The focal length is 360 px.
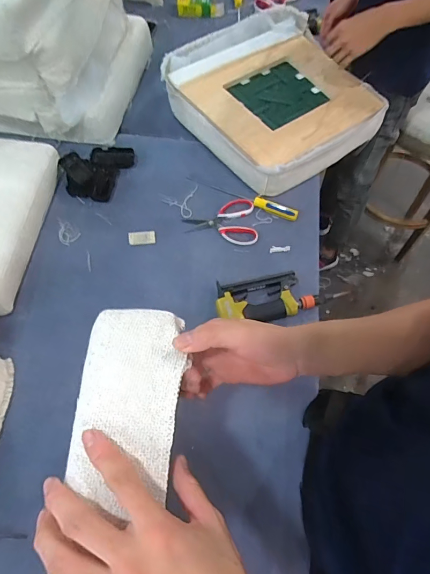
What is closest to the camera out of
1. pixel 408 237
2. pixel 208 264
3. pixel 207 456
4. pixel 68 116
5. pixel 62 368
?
pixel 207 456

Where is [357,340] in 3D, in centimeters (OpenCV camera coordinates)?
(15.4, 6.0, 38.0)

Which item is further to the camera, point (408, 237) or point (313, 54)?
point (408, 237)

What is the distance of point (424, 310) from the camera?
406mm

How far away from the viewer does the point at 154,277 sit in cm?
89.6

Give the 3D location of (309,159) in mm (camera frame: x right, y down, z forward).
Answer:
(236, -309, 926)

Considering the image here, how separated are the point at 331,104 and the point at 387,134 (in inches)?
9.35

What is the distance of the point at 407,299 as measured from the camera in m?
1.74

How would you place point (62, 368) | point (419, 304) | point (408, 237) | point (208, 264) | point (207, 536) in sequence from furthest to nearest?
point (408, 237) > point (208, 264) > point (62, 368) > point (419, 304) > point (207, 536)

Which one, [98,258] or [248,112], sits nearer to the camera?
[98,258]

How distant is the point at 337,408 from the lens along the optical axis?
1.650 ft

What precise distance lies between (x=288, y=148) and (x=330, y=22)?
1.699ft

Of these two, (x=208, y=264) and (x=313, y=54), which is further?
(x=313, y=54)

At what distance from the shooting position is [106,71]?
3.387ft

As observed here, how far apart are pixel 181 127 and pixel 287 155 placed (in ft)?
1.13

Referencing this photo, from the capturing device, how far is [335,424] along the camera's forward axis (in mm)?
471

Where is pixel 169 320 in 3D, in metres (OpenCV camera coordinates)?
(-0.045, 0.035, 0.362)

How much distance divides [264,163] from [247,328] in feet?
2.24

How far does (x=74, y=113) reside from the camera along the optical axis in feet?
3.24

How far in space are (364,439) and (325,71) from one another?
1.06 meters

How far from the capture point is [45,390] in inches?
29.39

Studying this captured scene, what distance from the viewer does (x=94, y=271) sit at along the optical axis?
89.5 centimetres

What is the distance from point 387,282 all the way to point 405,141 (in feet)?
2.46
